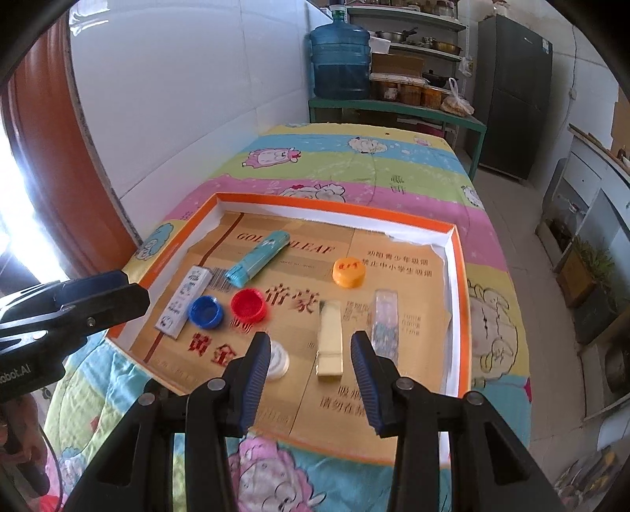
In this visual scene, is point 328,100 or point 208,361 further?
point 328,100

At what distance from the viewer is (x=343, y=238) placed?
26.0cm

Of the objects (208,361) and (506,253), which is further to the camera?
(506,253)

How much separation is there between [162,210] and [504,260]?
49.9cm

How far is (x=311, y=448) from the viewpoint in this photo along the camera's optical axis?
117mm

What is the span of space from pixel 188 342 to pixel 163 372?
0.122ft

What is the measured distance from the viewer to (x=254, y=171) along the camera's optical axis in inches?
15.58

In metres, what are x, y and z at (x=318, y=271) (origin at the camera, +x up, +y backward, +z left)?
(0.004, -0.229, -0.006)

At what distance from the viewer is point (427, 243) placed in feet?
0.801

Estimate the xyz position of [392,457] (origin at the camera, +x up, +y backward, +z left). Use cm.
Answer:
(-12.5, -12.4, -5.5)

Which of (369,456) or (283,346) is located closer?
(369,456)

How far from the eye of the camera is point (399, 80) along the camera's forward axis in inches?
29.04

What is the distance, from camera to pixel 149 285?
210mm

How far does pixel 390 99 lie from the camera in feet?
2.678

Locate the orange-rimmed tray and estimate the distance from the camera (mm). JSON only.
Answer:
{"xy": [456, 254], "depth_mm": 205}

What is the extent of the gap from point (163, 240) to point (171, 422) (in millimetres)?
292

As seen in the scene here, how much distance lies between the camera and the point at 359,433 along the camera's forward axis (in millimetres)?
139

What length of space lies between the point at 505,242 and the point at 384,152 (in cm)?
103.3
